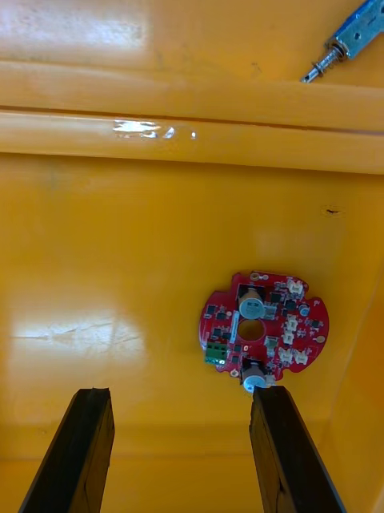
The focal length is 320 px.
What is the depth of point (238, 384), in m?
0.256
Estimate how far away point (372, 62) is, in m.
0.167
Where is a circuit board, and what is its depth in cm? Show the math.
Location: (287, 329)
Endpoints: (202, 310), (324, 343)
Span in the image = sqrt((324 - 202)**2 + (343 - 310)**2) = 126 px
Real span ~ 9.0 cm
Distance from the camera = focal length * real span / span in the image = 320 * 9.0 / 126 = 22.9 cm
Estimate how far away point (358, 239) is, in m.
0.211
